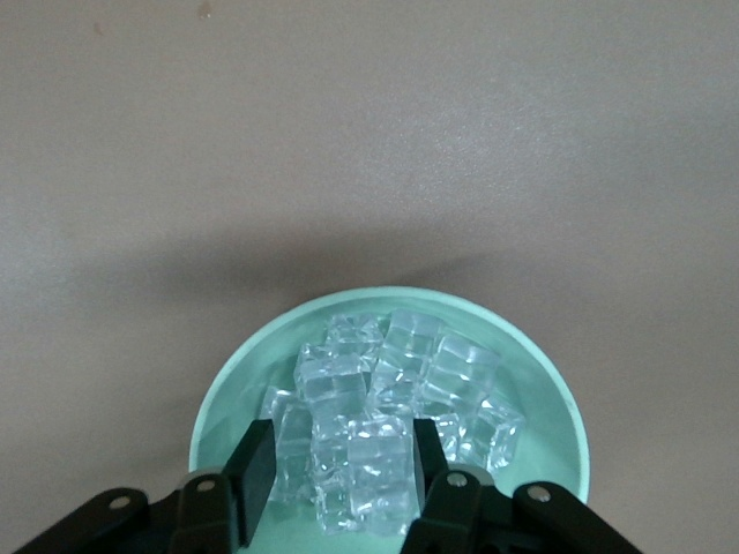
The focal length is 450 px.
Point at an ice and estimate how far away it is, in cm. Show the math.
Location: (489, 441)
Edges: (468, 425), (515, 446)
Size in pixels = sqrt((515 - 468)^2 + (446 - 425)^2) = 51 px
Physical size: about 2.0 cm
Depth = focal length * physical size / size in pixels = 450 * 2.0 / 51 = 17.6 cm
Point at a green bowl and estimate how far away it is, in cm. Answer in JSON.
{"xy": [552, 455], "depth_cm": 16.2}
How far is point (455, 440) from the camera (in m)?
0.177
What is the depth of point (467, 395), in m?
0.176
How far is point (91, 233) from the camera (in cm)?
19.1
